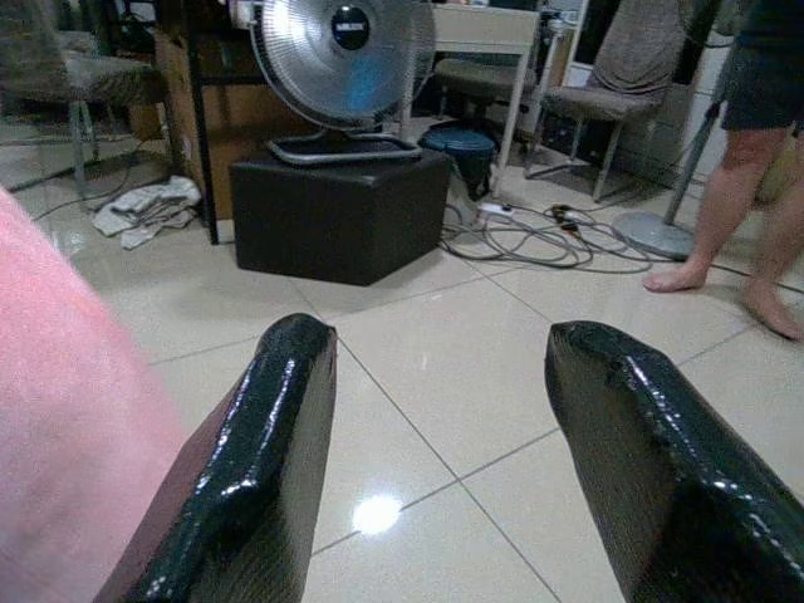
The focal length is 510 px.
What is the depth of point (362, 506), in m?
0.79
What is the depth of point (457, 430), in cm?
92.5
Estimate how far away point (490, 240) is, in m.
1.59
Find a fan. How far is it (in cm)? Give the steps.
Position in the image: (342, 57)
Edges: (268, 82), (425, 82)
Apparent size = 425 - 268 = 157 px
Actual size ≈ 37.6 cm
Distance from the camera = focal length * actual size / apparent size = 510 * 37.6 / 157 = 122.1 cm
